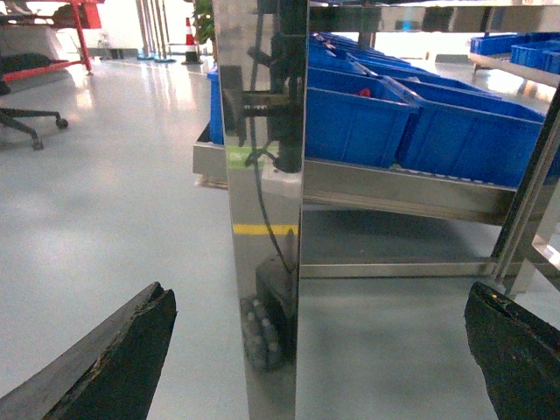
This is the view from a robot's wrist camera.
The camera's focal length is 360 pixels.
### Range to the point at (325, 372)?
714 millimeters.

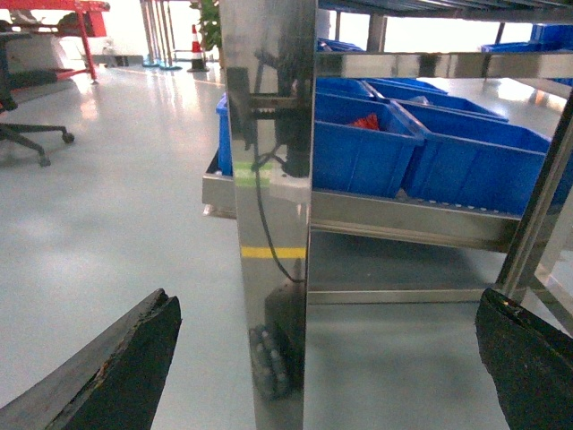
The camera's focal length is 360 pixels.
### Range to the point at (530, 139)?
1096 millimeters.

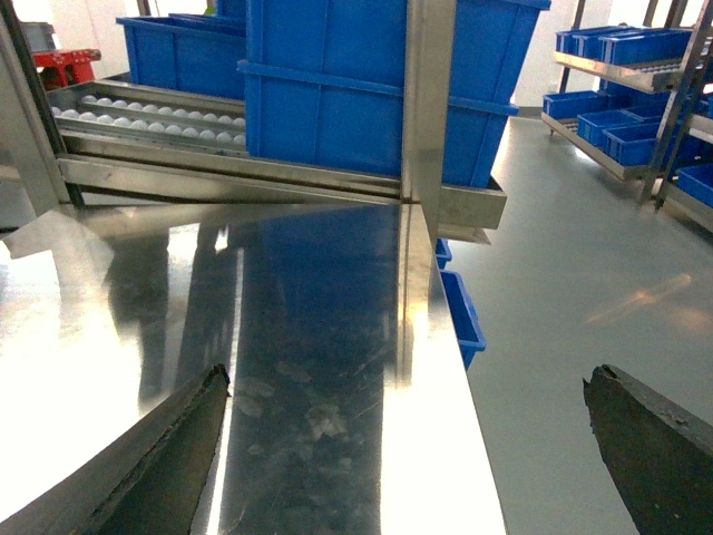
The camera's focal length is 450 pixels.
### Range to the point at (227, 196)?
766 millimeters.

